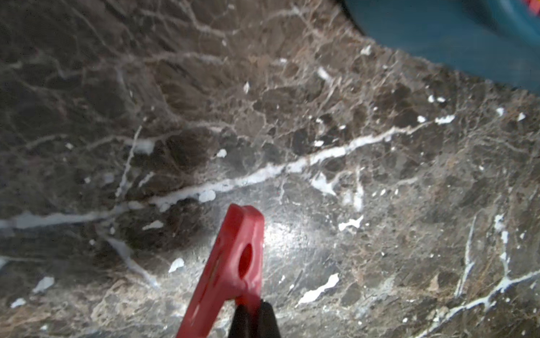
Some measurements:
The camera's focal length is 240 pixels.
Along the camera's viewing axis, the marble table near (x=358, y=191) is 0.156 m out.
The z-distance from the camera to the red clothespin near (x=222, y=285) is 0.076 m.
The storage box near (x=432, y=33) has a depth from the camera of 0.108 m.
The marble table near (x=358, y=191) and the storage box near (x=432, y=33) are 0.081 m apart.
